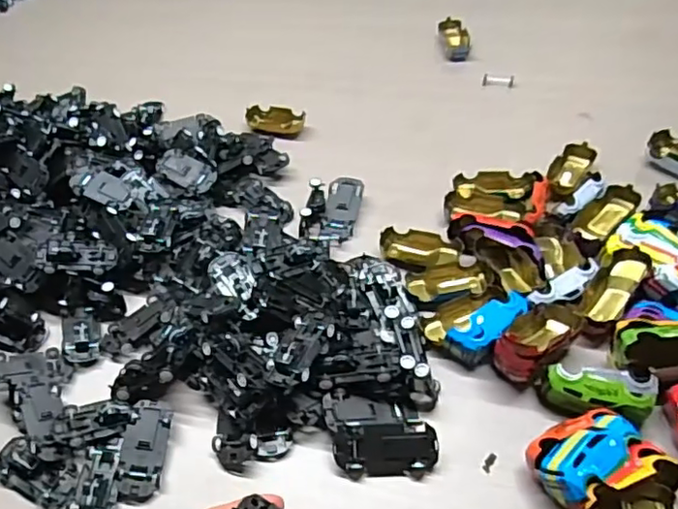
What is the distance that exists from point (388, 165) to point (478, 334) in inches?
8.40

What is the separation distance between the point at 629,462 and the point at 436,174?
11.22 inches

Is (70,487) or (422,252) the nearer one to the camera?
(70,487)

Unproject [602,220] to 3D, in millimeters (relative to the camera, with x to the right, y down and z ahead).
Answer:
(211, -26, 530)

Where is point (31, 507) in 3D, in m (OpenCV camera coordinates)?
(-0.203, 0.168, 0.355)

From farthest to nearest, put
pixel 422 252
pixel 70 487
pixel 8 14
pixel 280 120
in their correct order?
pixel 8 14
pixel 280 120
pixel 422 252
pixel 70 487

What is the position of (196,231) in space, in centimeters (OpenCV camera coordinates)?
(-12.4, -2.0, 49.5)

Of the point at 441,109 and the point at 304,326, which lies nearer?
the point at 304,326

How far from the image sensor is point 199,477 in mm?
375

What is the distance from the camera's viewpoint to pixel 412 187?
0.555m

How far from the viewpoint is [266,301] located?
0.437m

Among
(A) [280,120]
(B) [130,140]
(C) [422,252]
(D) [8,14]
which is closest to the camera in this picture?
(C) [422,252]

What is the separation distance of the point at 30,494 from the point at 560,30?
0.709 metres

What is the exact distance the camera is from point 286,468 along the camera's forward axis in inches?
15.02

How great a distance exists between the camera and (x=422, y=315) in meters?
0.460

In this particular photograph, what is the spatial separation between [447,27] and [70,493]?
0.639 meters

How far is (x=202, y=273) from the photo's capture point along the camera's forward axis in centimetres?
47.6

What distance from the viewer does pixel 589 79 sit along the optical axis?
662 mm

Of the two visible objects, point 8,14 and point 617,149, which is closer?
point 617,149

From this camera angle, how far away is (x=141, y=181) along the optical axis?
0.529 metres

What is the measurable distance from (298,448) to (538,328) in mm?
190

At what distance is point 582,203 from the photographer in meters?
0.522

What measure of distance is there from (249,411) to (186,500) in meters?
0.071
